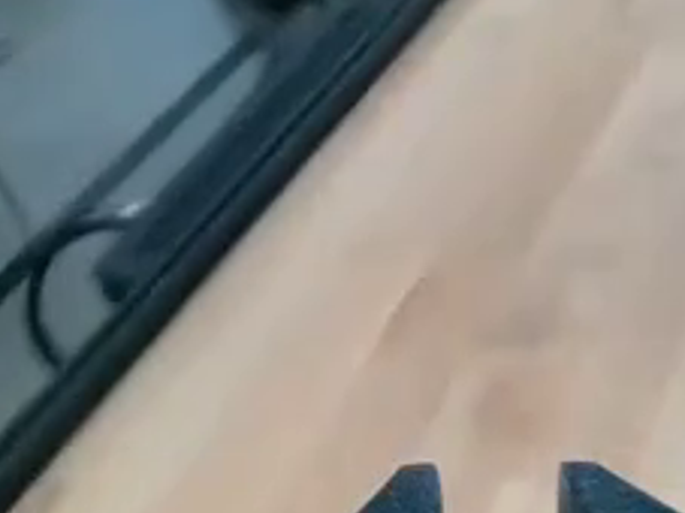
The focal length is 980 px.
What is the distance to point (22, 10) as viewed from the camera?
9.787 feet

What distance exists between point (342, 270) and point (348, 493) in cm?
14.4

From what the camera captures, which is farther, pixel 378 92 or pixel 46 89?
pixel 46 89

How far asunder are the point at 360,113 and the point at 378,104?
1.3 centimetres

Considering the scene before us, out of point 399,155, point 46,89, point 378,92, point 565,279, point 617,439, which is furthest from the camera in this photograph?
point 46,89

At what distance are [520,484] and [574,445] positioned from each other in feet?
0.101

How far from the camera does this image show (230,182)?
1.905 feet

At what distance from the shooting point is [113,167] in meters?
2.278

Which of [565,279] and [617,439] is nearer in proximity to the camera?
[617,439]

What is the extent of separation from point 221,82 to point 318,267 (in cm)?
197.6

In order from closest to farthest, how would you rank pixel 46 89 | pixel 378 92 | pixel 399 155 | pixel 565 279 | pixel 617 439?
pixel 617 439 → pixel 565 279 → pixel 399 155 → pixel 378 92 → pixel 46 89

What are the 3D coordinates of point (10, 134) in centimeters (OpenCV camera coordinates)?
(-81.8, -29.8, 249.8)

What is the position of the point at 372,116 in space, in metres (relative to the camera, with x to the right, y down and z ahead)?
(0.020, -0.088, 0.630)

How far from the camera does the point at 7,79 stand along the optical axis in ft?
8.848

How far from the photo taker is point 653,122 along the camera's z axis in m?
0.566

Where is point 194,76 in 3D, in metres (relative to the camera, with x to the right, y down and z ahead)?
(-0.363, -0.443, 2.498)

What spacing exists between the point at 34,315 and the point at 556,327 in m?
1.350

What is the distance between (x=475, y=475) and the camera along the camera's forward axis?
41.7cm

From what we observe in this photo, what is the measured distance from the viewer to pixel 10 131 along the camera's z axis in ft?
8.235

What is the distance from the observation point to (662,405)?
0.422 metres

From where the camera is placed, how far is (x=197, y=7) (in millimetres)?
2764

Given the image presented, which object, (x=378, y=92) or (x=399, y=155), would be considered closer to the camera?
(x=399, y=155)

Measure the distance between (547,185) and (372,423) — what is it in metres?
0.182
